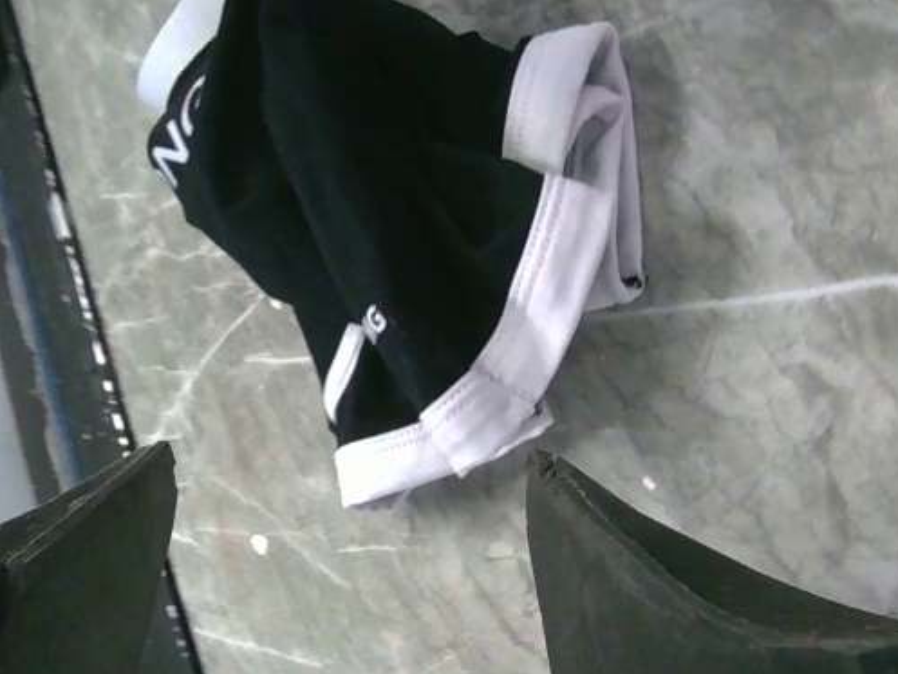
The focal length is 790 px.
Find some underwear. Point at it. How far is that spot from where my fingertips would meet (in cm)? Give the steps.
Where the fingertips would meet: at (343, 469), depth ≈ 14.9 cm
Underwear: at (389, 194), depth ≈ 20.8 cm
Forward = object depth - fingertip depth = 20.8 - 14.9 = 5.9 cm
Right of the fingertips ≈ 1.0 cm
Down from the fingertips ≈ -6.5 cm
Total distance = √(forward² + right² + down²) = √(5.9² + 1.0² + (-6.5)²) = 8.8 cm
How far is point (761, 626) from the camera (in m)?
0.068
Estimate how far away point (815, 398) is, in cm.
19.2
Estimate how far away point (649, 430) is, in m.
0.222
